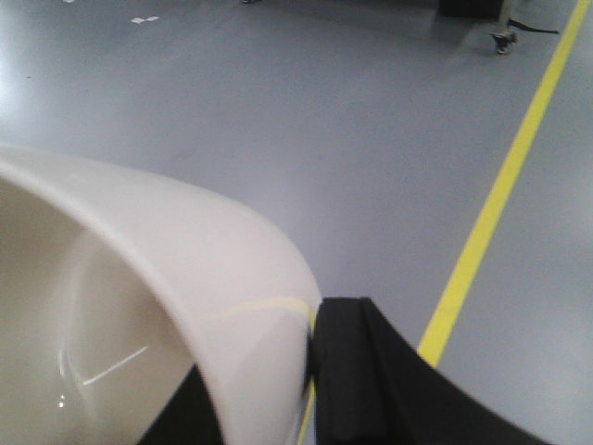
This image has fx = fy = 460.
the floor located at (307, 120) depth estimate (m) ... 1.80
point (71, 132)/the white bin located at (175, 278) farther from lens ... point (71, 132)
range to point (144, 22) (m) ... 2.45
